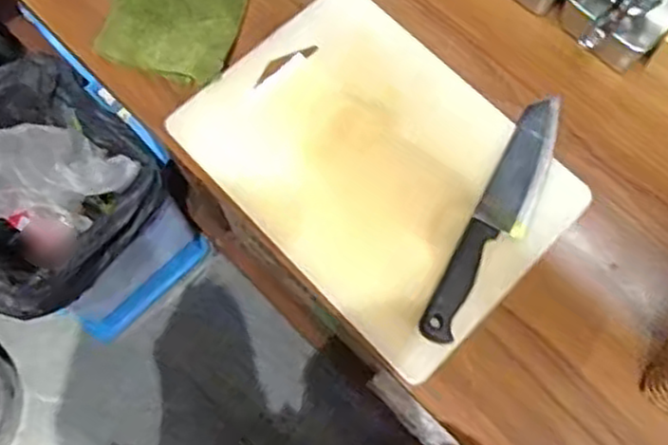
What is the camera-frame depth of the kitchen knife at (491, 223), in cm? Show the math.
Opposite edges: (558, 98), (437, 344)
Actual span across the line of sight ≈ 25.5 cm
Span in the image = √((558 - 437)² + (344 - 98)²) = 274 px
Focal length ≈ 720 px
Depth = focal length × actual span / span in the image = 720 × 25.5 / 274 = 67.0 cm
